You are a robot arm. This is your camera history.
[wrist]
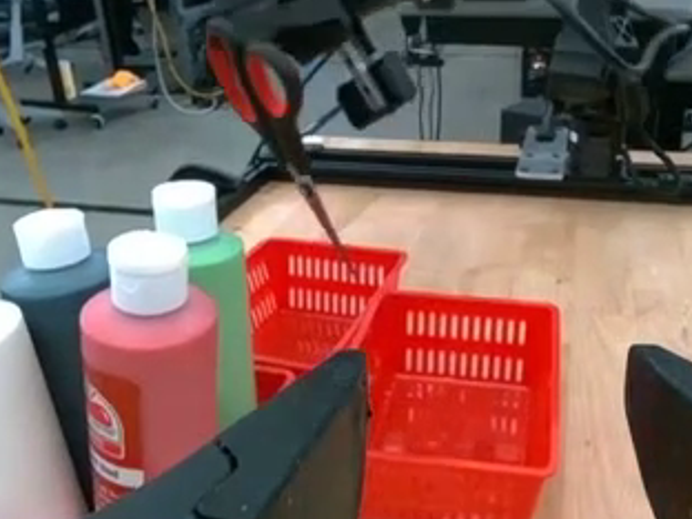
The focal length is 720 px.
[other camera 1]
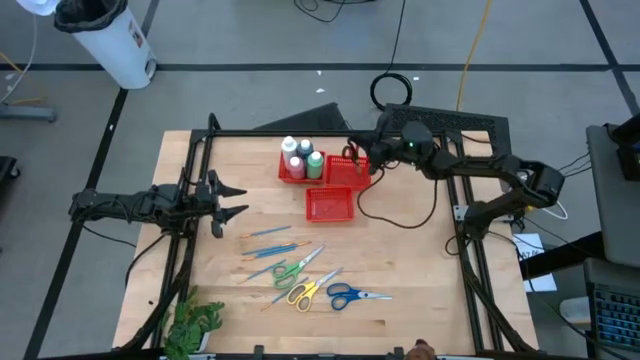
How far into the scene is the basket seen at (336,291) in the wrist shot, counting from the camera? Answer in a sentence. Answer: By my estimate, the basket seen at (336,291) in the wrist shot is 525 millimeters from the camera.
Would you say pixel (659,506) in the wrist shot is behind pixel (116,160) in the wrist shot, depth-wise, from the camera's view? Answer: no
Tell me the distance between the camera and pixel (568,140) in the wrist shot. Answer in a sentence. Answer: The distance between the camera and pixel (568,140) in the wrist shot comes out to 740 millimeters.
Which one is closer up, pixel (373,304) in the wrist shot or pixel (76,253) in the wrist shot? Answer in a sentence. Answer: Between pixel (373,304) in the wrist shot and pixel (76,253) in the wrist shot, the one closer to the camera is pixel (76,253) in the wrist shot.
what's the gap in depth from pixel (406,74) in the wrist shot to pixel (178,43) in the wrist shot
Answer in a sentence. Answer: Along the optical axis, pixel (178,43) in the wrist shot is offset behind pixel (406,74) in the wrist shot by 3860 millimeters.
